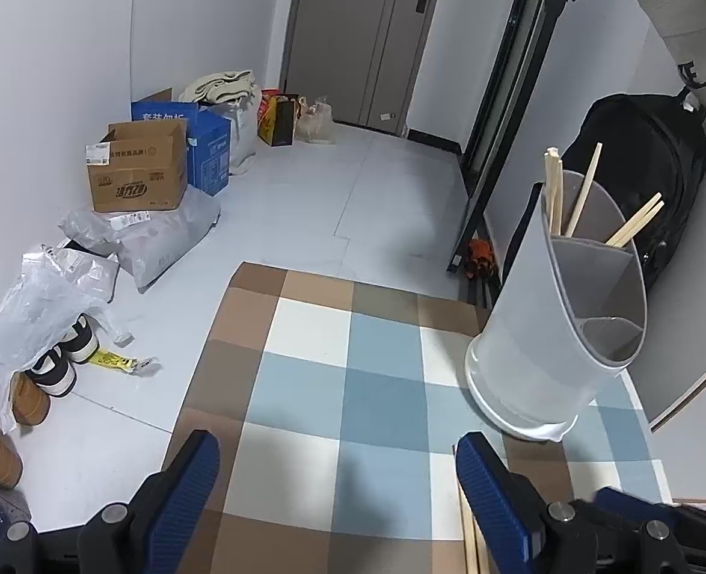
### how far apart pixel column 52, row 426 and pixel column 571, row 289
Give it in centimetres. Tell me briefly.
Looks like 85.1 centimetres.

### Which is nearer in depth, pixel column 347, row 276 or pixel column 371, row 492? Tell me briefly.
pixel column 371, row 492

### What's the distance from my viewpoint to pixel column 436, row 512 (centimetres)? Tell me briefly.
Around 19.6 centimetres.

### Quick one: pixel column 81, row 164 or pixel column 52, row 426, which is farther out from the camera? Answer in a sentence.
Pixel column 81, row 164 lies farther out.

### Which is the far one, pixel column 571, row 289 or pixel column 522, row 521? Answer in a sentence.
Pixel column 571, row 289 is more distant.

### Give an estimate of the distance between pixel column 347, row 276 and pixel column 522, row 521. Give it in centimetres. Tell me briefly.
approx 98.8 centimetres

